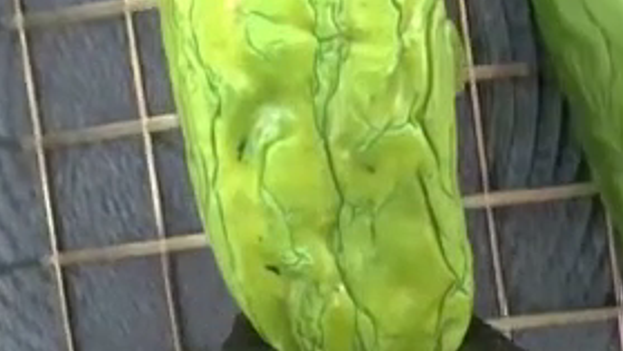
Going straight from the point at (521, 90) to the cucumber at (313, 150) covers 94mm.
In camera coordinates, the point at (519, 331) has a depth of 165mm.
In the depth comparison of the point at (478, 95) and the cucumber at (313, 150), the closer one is the cucumber at (313, 150).
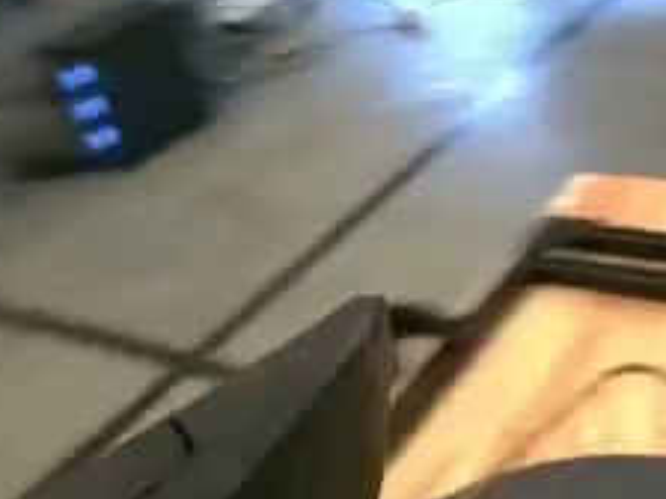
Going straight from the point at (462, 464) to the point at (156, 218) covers 2750mm.
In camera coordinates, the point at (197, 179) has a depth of 3536mm.
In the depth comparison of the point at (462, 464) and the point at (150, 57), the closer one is the point at (462, 464).
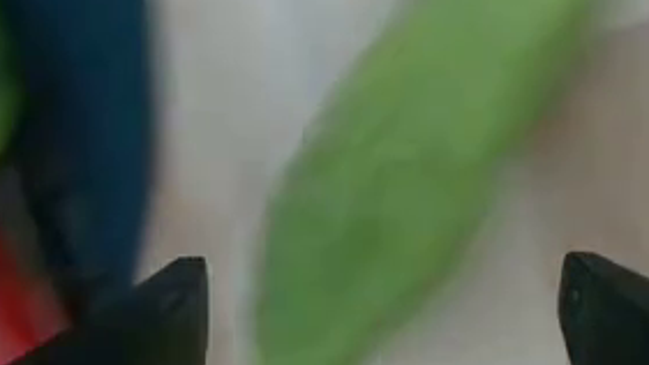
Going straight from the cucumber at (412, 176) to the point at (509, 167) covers 44mm.
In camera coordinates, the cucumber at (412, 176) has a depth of 152mm.
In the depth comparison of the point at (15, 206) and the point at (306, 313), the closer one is the point at (306, 313).
